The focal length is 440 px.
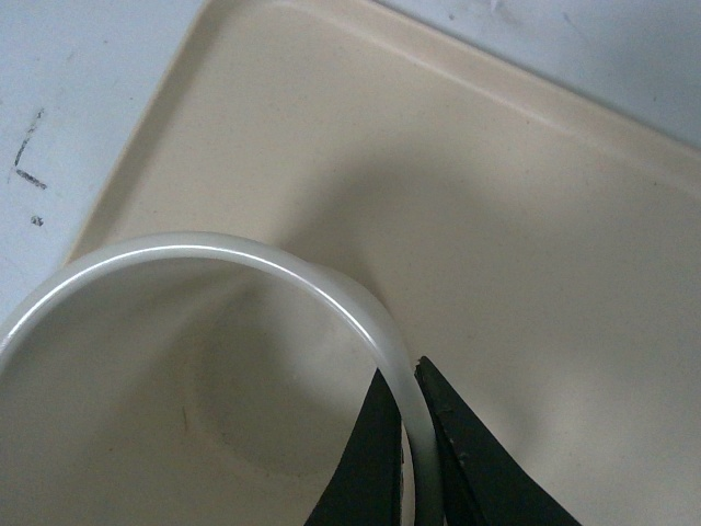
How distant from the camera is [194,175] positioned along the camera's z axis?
7.22 inches

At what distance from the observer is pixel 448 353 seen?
0.165 m

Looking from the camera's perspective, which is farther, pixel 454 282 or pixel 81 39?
pixel 81 39

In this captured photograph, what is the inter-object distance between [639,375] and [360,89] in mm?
152

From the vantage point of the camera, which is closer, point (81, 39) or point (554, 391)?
point (554, 391)

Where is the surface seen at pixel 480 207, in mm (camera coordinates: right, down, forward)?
(50, -23, 168)

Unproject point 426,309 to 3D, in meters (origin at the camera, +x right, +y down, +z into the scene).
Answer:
(0.029, 0.016, 0.167)

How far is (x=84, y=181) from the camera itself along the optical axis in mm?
188

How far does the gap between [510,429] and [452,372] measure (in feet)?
0.097

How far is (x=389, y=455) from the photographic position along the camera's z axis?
0.068m

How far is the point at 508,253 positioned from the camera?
6.49 inches

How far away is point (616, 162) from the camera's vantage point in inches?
6.35

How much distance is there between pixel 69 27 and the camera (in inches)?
7.67

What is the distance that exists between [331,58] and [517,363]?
0.142 metres

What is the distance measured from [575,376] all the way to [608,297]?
32mm

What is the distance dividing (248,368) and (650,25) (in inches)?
7.89

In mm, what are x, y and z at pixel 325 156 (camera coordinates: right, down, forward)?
(-10, -46, 178)

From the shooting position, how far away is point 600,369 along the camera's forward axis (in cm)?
15.9

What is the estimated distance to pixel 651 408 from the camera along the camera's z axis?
6.15 inches
